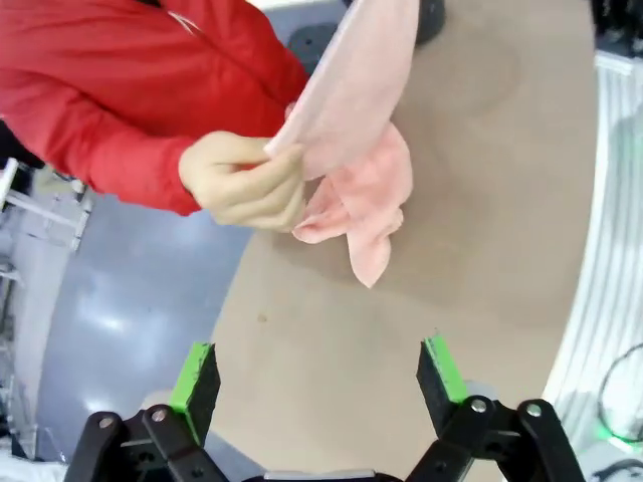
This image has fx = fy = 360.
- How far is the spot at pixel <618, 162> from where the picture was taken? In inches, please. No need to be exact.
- 22 in
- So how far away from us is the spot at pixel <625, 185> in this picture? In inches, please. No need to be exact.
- 22 in
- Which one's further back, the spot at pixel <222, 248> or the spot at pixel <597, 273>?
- the spot at pixel <222, 248>
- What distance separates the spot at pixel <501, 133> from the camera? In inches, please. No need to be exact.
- 22 in
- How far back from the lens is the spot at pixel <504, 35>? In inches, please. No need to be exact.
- 24 in
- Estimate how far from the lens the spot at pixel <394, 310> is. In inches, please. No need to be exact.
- 22 in
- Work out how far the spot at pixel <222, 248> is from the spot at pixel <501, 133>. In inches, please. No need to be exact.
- 64 in
